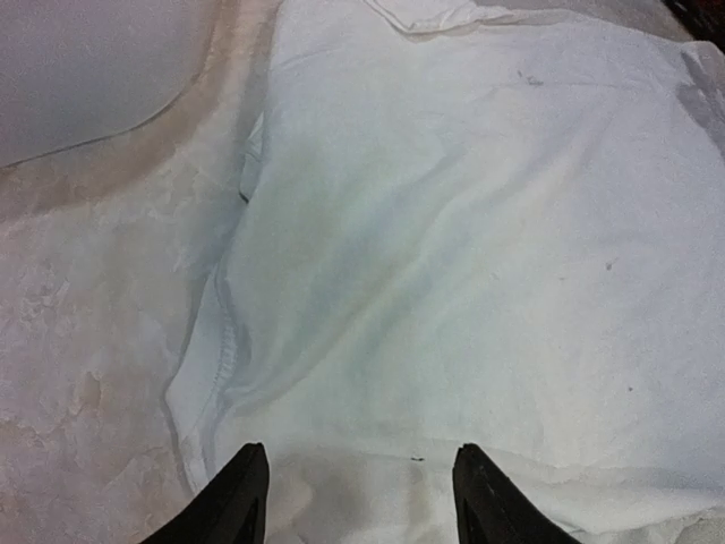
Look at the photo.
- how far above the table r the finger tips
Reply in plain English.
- The tips are 8.1 centimetres up.
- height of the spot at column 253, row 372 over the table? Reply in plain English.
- Its height is 0.0 centimetres.
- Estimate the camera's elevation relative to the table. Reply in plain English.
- The camera is at 18.5 centimetres.
